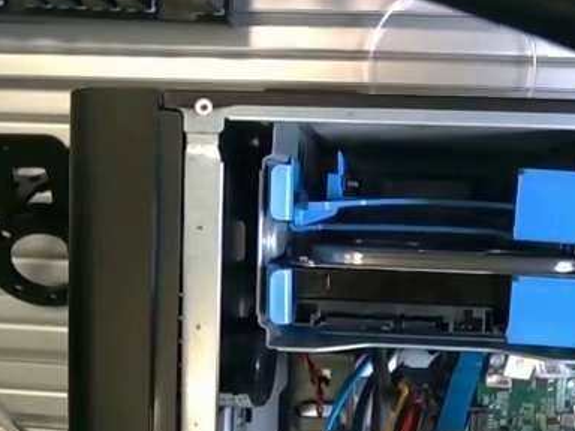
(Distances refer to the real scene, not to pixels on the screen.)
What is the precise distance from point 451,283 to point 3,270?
0.28 m

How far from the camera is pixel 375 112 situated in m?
0.16

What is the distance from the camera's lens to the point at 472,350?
7.04 inches

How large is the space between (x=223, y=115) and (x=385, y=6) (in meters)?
0.20

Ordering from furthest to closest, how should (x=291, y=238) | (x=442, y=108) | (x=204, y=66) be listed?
(x=204, y=66), (x=291, y=238), (x=442, y=108)

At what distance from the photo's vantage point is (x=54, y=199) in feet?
1.10

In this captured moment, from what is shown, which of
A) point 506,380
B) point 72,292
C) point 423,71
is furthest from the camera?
point 423,71

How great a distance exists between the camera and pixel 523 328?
168mm

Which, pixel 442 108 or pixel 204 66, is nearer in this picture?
pixel 442 108

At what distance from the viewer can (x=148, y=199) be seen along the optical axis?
0.17 metres

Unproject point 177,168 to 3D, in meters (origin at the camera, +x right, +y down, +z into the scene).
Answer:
(-0.031, -0.013, 0.172)

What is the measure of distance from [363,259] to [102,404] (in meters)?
0.09

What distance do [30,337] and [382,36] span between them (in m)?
0.28

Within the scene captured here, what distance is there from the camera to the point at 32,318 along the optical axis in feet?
1.23

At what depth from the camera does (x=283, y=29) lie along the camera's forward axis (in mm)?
344

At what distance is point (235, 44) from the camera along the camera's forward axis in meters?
0.35

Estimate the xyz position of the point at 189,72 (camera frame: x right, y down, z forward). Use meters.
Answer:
(-0.056, -0.083, 0.354)

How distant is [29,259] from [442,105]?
0.979 feet

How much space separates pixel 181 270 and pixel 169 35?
220 millimetres

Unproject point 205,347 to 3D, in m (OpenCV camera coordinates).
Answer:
(-0.023, 0.038, 0.172)

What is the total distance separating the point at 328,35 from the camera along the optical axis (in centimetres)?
33.9

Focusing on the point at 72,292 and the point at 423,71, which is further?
the point at 423,71
